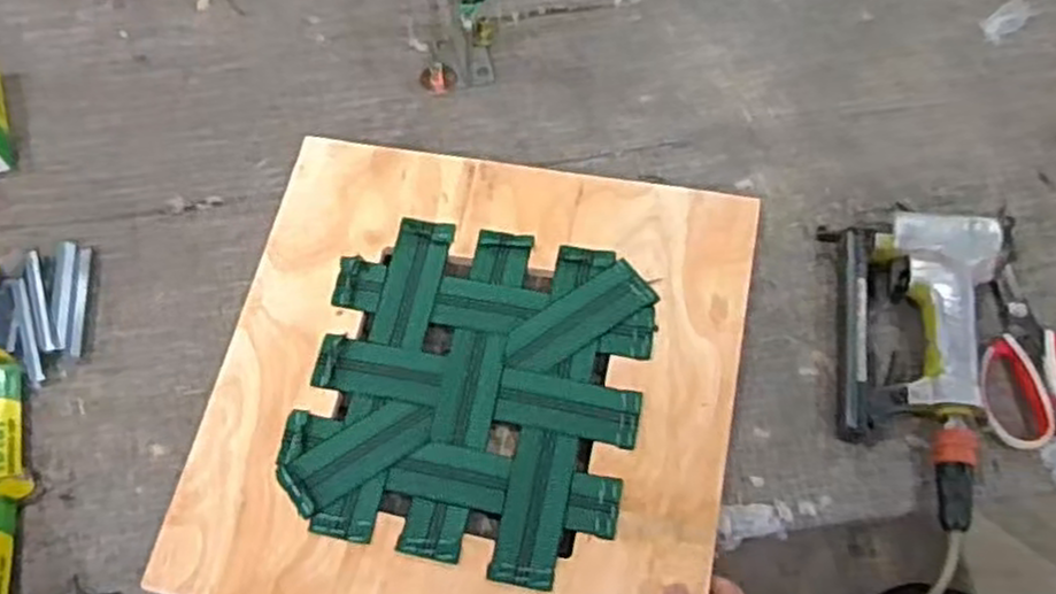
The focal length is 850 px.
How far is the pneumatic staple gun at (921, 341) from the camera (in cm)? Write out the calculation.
Endpoints: (964, 214), (948, 533)
Actual size: about 24.8 cm
Size in the image = sqrt((964 - 948)^2 + (533 - 214)^2) = 319 px
Distance = focal length * actual size / size in the image = 850 * 24.8 / 319 = 66.1 cm
